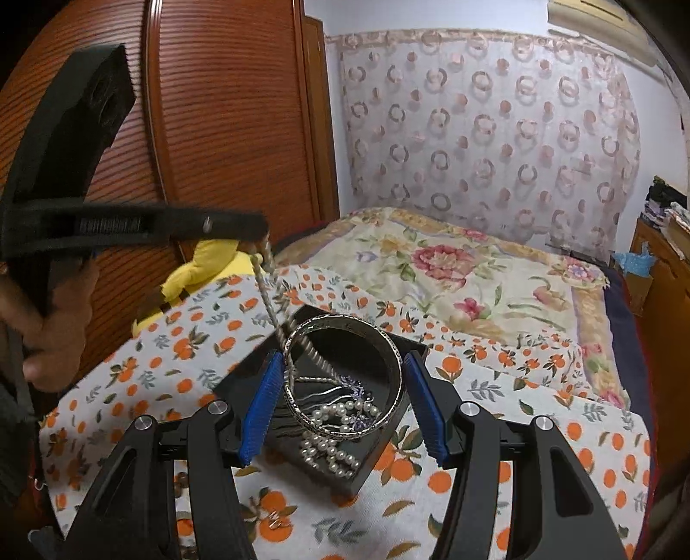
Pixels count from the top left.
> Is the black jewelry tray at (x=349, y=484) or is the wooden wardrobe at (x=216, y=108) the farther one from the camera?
The wooden wardrobe.
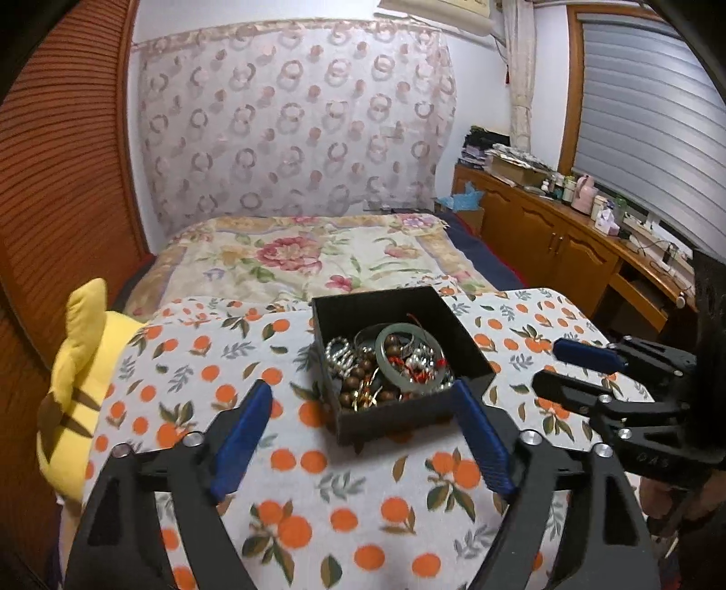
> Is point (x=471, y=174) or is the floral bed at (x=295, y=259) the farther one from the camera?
Point (x=471, y=174).
